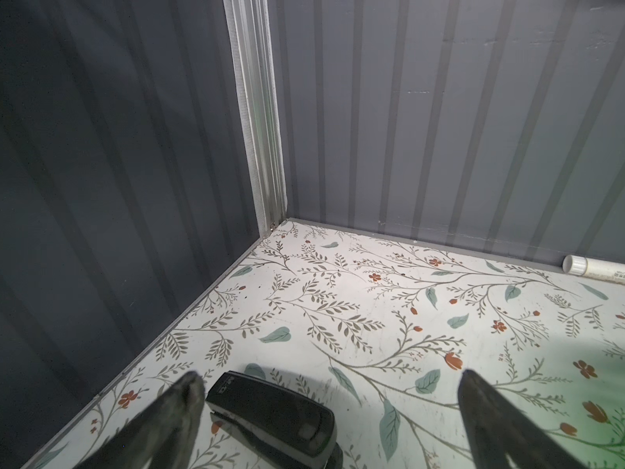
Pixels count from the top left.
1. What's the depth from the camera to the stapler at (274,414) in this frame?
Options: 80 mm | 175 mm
175 mm
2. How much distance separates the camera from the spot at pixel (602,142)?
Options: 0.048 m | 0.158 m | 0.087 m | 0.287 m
0.287 m
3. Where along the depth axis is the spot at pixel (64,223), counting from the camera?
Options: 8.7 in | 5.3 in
8.7 in
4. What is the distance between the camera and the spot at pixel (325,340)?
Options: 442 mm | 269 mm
269 mm
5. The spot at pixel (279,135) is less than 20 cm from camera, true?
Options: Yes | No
No
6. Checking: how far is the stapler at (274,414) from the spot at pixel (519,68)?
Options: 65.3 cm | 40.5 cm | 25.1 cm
40.5 cm
